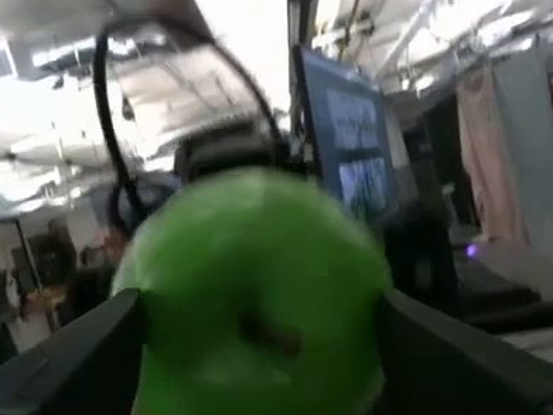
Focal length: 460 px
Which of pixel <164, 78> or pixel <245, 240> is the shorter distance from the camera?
Pixel <245, 240> is the nearer one.

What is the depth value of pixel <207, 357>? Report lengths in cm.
Estimated at 10.5 centimeters.

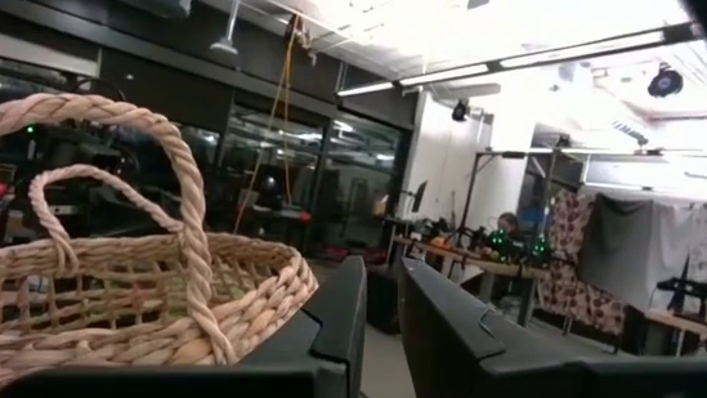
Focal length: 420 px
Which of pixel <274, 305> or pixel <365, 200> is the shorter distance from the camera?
Pixel <274, 305> is the nearer one.

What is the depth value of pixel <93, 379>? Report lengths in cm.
Estimated at 3.4 centimeters.

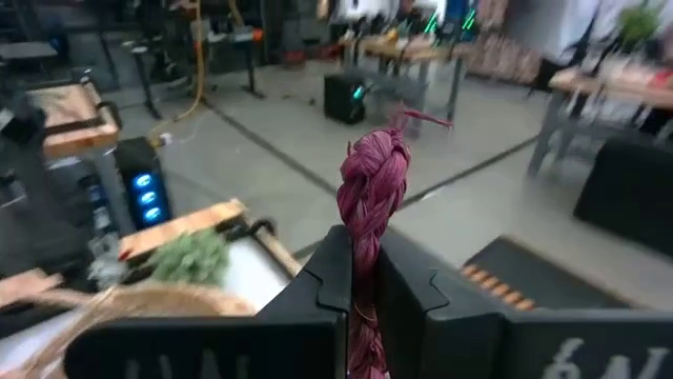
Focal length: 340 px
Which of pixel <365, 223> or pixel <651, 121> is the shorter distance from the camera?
Pixel <365, 223> is the nearer one.

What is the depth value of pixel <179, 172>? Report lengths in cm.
Estimated at 325.3 centimeters.

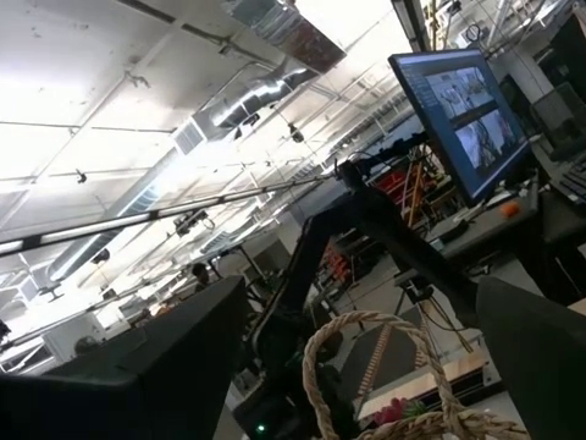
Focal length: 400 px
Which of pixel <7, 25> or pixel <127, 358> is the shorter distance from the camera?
Pixel <127, 358> is the nearer one.

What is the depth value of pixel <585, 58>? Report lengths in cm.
Estimated at 412.2 centimeters.

